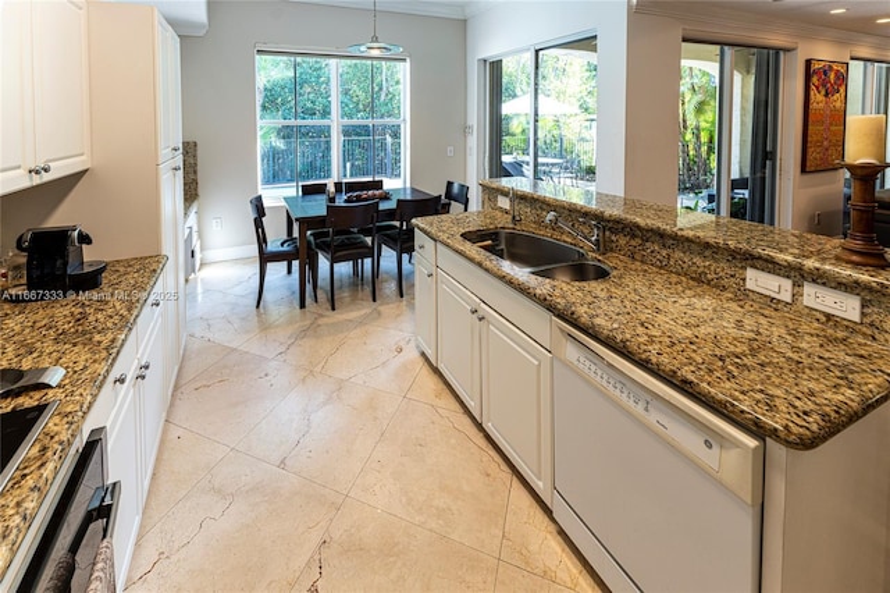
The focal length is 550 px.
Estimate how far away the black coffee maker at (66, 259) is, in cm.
204.9
